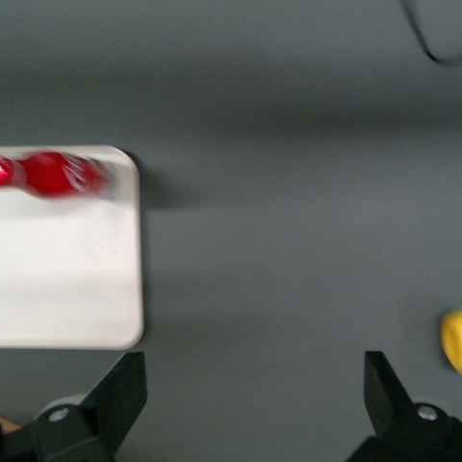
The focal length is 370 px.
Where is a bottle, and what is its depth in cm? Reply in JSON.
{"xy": [48, 173], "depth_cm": 36.7}
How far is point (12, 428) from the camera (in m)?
0.50
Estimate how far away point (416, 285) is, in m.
0.49
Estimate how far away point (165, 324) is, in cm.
49.2
